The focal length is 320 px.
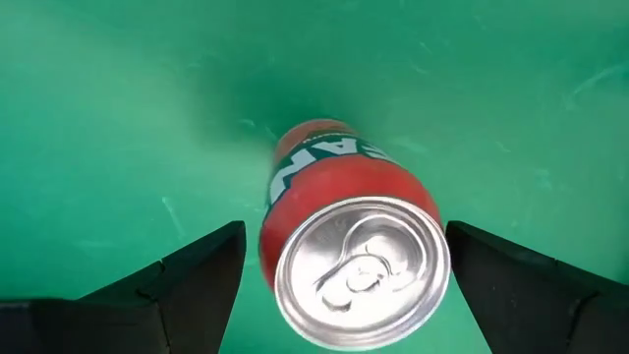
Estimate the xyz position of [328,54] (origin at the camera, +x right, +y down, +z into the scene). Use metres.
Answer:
(0.006, -0.071, 0.179)

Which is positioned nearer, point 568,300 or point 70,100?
point 568,300

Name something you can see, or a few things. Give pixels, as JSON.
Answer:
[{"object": "red can", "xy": [339, 232]}]

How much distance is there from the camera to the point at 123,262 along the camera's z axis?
20.4 centimetres

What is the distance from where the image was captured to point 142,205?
0.195 meters

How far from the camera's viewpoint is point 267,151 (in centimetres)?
19.1

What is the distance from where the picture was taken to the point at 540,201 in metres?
0.212

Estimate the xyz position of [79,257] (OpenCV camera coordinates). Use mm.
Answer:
(-153, 48, 201)

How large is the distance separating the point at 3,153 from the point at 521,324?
0.847 ft

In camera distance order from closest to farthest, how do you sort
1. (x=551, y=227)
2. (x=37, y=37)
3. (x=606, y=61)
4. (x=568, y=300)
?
(x=568, y=300) → (x=37, y=37) → (x=606, y=61) → (x=551, y=227)

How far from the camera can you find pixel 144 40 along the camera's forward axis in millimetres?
171

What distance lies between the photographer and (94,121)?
0.180 metres

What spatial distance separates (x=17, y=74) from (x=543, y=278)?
0.249 metres

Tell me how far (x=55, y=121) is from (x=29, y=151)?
2.5 centimetres

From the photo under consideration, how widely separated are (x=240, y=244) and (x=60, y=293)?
0.617 feet

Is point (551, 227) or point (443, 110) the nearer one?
point (443, 110)

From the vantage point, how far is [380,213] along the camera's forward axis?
80 millimetres

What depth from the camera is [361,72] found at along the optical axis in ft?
0.600
